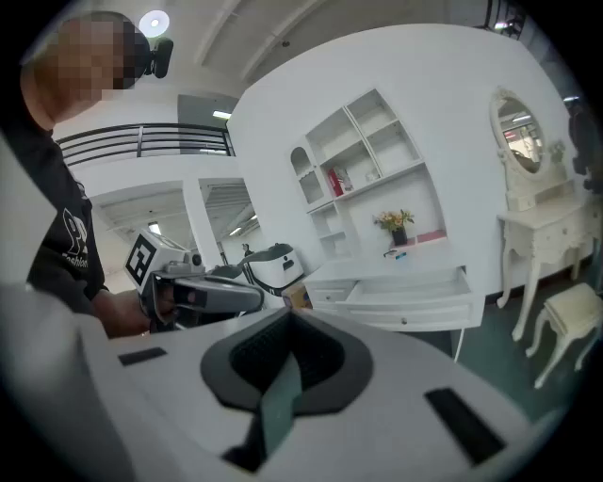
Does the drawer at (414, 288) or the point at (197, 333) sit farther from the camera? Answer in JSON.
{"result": "drawer at (414, 288)"}
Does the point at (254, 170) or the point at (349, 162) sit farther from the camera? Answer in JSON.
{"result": "point at (254, 170)"}
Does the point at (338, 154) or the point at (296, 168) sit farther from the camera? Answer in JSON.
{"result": "point at (296, 168)"}
